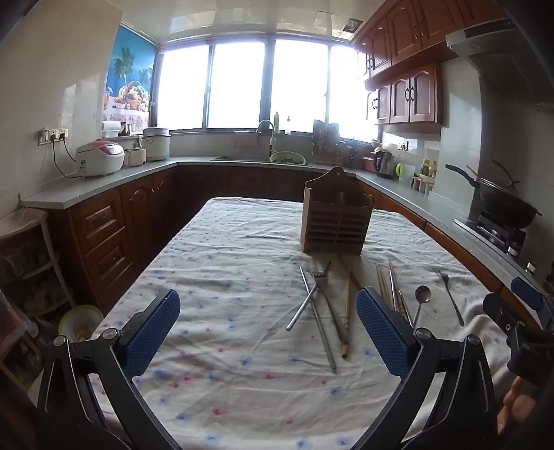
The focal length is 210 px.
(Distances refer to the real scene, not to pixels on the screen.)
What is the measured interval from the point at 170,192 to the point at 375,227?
1.447 meters

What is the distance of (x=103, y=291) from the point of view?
0.809m

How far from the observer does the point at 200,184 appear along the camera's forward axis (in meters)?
1.619

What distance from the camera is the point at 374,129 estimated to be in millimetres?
1999

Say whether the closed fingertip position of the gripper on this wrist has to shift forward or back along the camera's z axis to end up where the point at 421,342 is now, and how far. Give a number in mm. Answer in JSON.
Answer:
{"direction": "back", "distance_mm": 75}

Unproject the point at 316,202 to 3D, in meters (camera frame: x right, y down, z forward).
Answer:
(0.100, -0.050, 0.418)

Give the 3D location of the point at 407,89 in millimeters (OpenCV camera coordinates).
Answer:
(991, -967, 1018)

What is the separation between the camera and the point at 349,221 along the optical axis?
43.0 centimetres

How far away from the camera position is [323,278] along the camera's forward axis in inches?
14.58

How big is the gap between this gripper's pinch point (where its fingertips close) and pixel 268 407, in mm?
144

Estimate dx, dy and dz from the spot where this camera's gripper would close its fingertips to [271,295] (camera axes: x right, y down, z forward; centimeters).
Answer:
(0.9, 7.2, 19.2)

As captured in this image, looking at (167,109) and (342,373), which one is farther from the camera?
(167,109)

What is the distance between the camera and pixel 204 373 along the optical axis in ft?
0.609

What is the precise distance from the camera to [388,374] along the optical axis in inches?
7.06

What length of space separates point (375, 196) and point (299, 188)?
59.4 centimetres

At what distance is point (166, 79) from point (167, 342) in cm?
276.3

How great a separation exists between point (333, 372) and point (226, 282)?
218mm

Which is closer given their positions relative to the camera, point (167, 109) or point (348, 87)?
point (348, 87)

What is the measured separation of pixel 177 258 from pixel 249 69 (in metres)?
2.325

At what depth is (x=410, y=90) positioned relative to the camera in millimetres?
992

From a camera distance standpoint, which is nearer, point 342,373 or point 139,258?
point 342,373

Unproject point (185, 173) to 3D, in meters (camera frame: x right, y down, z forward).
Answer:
(-0.646, -0.426, 1.591)

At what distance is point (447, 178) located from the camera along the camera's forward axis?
32.75 inches

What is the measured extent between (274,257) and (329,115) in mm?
2137

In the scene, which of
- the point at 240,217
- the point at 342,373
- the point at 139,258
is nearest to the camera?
the point at 342,373

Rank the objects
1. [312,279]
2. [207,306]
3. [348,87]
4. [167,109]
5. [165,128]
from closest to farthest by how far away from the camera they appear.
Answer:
1. [207,306]
2. [312,279]
3. [165,128]
4. [348,87]
5. [167,109]

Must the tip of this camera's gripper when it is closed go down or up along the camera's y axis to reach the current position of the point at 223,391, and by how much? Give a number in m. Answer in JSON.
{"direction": "down", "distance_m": 0.133}
